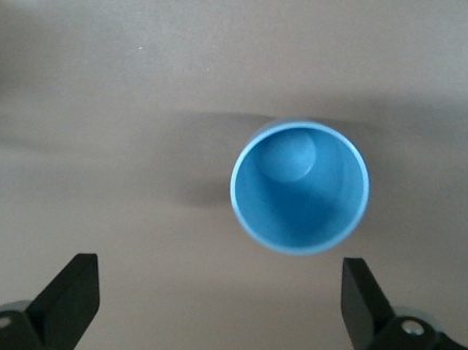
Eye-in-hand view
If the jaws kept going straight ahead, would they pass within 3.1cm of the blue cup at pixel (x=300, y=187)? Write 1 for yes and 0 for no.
0
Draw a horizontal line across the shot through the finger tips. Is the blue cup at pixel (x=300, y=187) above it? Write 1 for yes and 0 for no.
1
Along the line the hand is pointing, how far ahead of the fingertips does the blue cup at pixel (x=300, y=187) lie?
~6.8in
